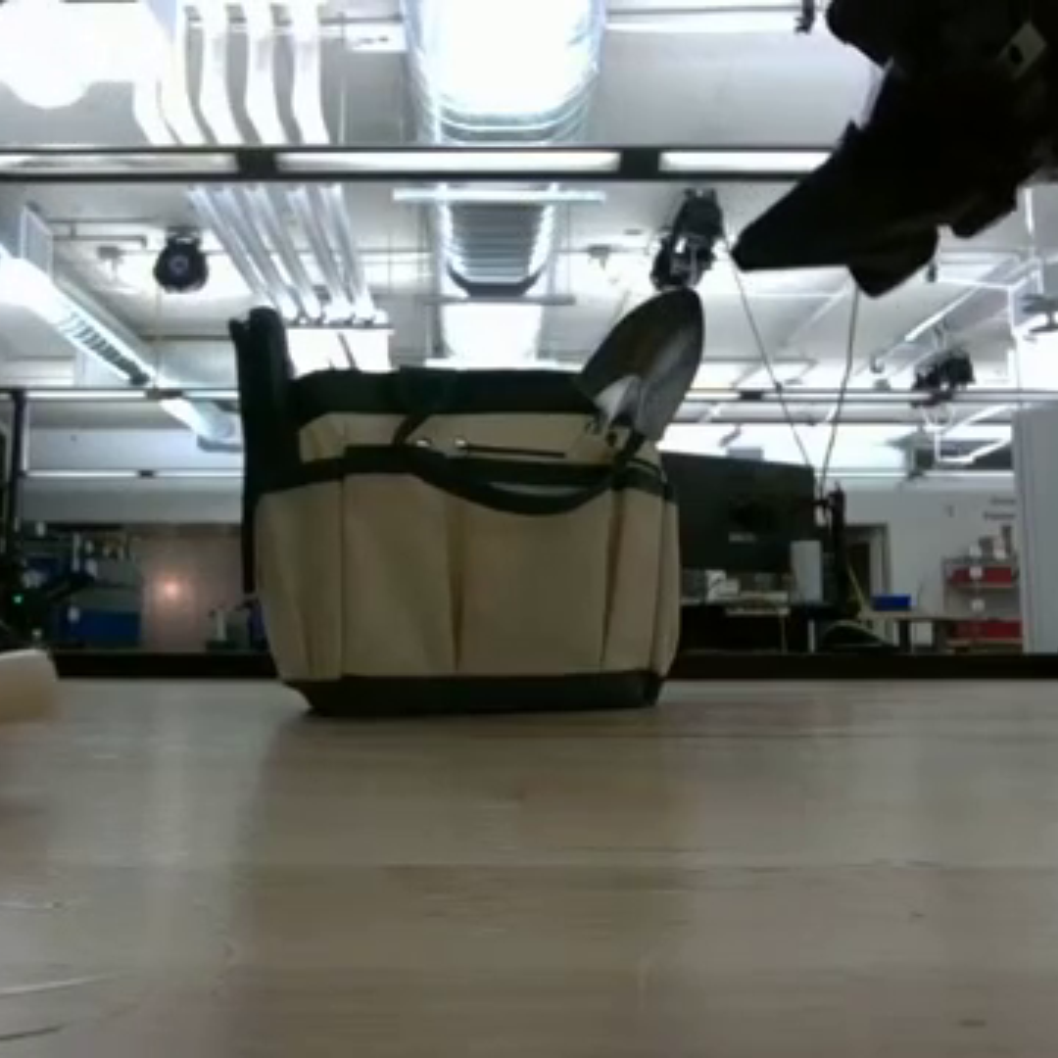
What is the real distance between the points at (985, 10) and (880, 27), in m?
0.046
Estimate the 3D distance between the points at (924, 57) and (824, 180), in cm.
7.8
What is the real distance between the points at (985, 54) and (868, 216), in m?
0.059
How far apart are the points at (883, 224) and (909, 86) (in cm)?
4.5
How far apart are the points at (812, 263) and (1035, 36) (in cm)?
10.5
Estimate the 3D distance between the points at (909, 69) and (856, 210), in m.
0.047
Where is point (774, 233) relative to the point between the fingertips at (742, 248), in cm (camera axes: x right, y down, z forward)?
0.9, -0.2, -1.2
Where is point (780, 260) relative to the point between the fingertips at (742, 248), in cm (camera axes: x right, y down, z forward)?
1.6, 0.3, 0.4
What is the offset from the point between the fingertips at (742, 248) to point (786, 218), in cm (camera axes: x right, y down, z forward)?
1.2, -0.7, -1.3
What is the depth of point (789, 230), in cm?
35.1
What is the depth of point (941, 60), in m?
0.354
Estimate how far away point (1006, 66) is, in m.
0.303
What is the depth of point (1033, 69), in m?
0.302
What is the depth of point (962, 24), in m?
0.337
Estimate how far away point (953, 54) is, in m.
0.346
